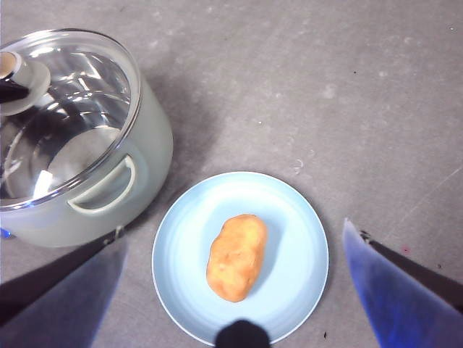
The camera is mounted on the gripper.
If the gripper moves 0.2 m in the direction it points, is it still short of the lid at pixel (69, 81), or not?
Yes.
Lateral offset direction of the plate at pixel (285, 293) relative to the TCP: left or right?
The lateral correction needed for the plate is to the right.
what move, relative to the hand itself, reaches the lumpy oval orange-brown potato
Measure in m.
The end effector reaches the lumpy oval orange-brown potato with its fingertips after moving 0.00 m right, 0.12 m down and 0.17 m forward.
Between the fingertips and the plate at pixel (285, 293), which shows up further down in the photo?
The plate at pixel (285, 293) is further down in the photo.
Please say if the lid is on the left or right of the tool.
Measured against the claw, the lid lies left.
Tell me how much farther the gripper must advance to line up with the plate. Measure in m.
To be level with the plate, the gripper must still advance 0.17 m.
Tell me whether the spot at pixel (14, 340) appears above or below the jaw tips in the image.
In the image, the spot at pixel (14, 340) is below the jaw tips.
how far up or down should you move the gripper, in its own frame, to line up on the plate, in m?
The end-effector-frame vertical offset from the gripper line to the plate comes out to 0.18 m down.
